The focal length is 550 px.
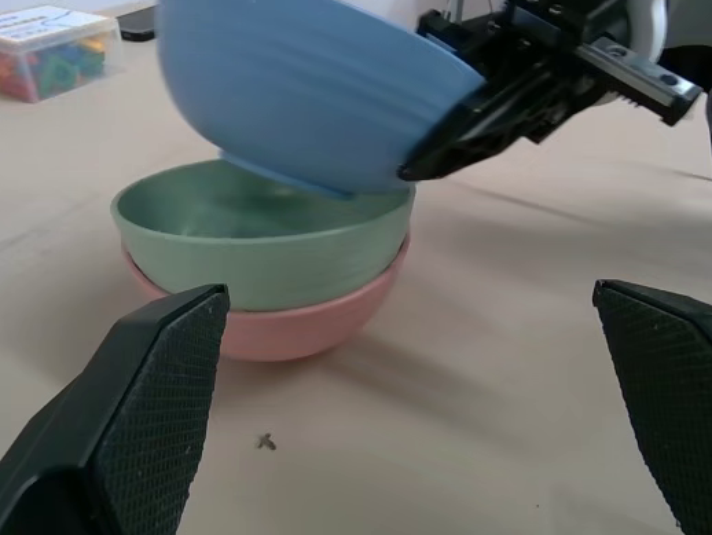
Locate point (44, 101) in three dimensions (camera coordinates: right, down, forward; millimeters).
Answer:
(-314, -168, 545)

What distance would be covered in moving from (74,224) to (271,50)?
0.25m

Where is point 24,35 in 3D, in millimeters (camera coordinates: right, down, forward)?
(-329, -231, 533)

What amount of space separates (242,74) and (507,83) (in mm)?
98

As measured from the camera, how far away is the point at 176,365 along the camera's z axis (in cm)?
7.7

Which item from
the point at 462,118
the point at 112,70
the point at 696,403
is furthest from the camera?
the point at 112,70

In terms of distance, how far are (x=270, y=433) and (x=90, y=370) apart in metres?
0.17

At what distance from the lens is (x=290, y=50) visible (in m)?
0.18

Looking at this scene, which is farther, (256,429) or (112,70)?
(112,70)

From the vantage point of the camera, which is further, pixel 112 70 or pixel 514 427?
pixel 112 70

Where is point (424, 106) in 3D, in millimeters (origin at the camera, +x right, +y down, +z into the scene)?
(25, -58, 194)

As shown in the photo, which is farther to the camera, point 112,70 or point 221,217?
point 112,70

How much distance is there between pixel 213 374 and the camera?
0.09 meters

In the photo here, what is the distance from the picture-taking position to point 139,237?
203mm

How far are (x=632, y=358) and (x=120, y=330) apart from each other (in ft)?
0.26

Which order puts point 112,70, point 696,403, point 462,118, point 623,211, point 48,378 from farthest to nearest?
point 112,70 > point 623,211 > point 48,378 > point 462,118 > point 696,403

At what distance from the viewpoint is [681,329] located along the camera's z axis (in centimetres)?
7.5

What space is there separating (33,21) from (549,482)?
0.65 meters

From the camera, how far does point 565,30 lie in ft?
0.65

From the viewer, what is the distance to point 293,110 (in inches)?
7.53

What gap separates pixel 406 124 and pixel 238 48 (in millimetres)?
64

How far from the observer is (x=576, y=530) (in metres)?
0.20

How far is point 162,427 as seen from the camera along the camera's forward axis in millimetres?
71
